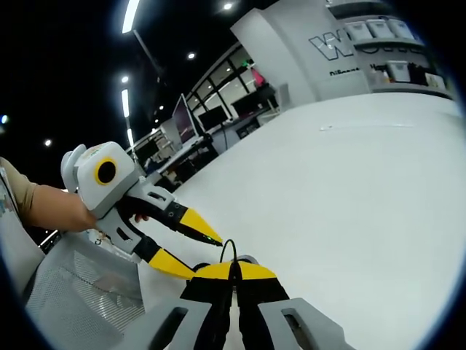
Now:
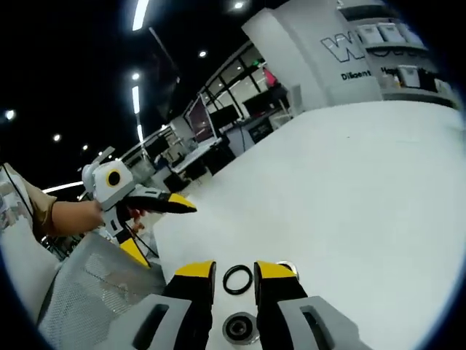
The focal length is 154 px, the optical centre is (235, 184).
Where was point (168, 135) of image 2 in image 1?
[158, 139]
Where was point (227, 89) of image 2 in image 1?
[216, 91]
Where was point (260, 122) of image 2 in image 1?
[248, 122]
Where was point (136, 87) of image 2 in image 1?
[125, 91]
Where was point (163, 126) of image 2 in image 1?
[153, 130]
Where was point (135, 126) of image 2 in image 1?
[125, 130]
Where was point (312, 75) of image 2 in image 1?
[300, 73]
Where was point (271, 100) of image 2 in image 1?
[260, 100]
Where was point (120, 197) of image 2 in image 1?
moved
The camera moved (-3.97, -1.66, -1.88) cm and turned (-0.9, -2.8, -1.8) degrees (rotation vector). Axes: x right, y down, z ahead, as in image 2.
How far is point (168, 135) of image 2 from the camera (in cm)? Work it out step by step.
In image 1: (158, 139)
Lens distortion: too large to triangulate
Depth ≈ 426.3 cm
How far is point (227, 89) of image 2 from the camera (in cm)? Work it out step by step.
In image 1: (216, 91)
Lens distortion: too large to triangulate
Depth ≈ 353.2 cm
